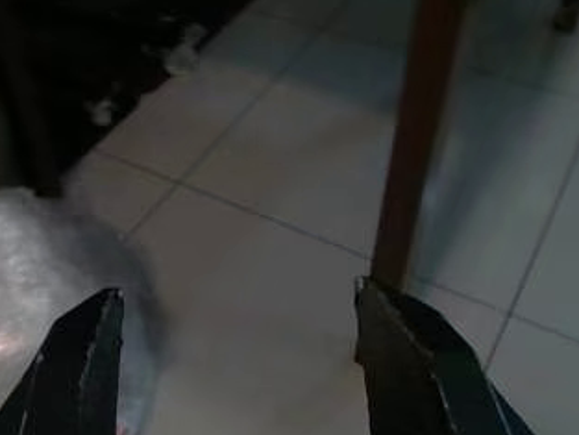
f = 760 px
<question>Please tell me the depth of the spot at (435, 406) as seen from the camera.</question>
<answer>From where the picture was taken, the spot at (435, 406) is about 3.3 in away.</answer>
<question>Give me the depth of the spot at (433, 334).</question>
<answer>From the lens, the spot at (433, 334) is about 3.8 in away.</answer>
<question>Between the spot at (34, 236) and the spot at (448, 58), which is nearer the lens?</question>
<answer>Comparing the spot at (448, 58) with the spot at (34, 236), the nearer to the camera is the spot at (448, 58).</answer>
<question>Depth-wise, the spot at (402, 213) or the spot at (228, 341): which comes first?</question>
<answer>Of the two, the spot at (402, 213) and the spot at (228, 341), the one nearest the camera is the spot at (402, 213).</answer>
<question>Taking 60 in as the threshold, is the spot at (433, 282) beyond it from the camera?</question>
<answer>no</answer>
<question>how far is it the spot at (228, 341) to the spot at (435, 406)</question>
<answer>The 3D distance between the spot at (228, 341) and the spot at (435, 406) comes to 38.1 in.</answer>
